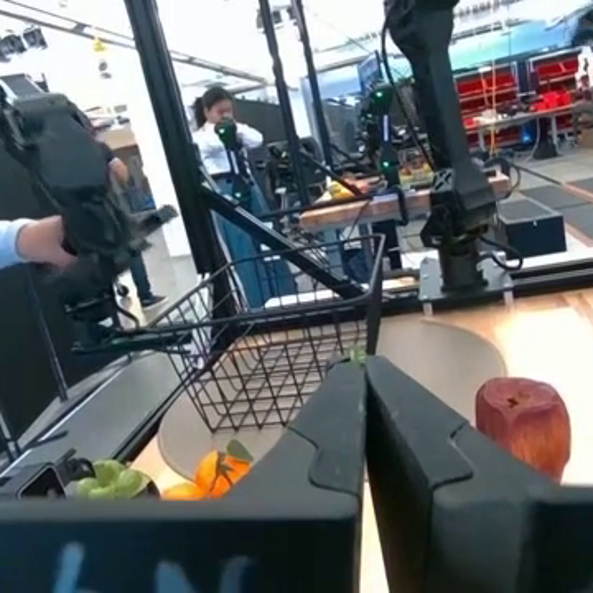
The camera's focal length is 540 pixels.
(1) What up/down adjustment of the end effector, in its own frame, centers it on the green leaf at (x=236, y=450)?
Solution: 21 cm down.
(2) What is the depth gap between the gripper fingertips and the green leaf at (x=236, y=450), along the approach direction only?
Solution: 26 cm forward.
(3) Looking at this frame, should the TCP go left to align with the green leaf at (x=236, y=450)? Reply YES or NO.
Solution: YES
